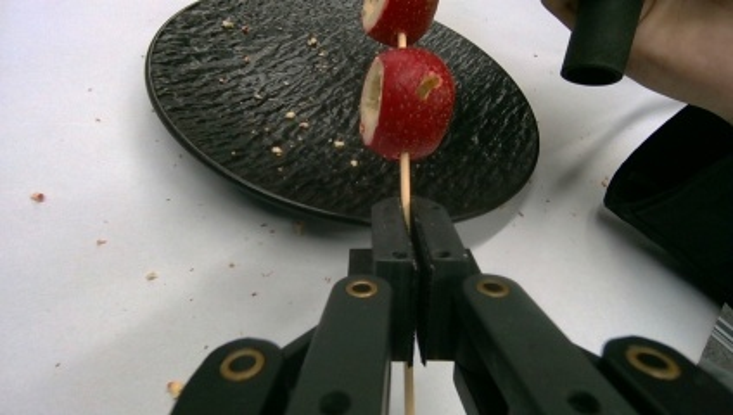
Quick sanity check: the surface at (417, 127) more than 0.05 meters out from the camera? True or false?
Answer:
true
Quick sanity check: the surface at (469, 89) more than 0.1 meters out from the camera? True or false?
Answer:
true
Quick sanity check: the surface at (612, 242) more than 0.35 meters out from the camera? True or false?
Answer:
false
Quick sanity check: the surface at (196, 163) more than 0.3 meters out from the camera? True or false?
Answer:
false
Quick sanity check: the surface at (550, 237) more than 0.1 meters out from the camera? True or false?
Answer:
true
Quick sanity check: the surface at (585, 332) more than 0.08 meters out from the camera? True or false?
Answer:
true
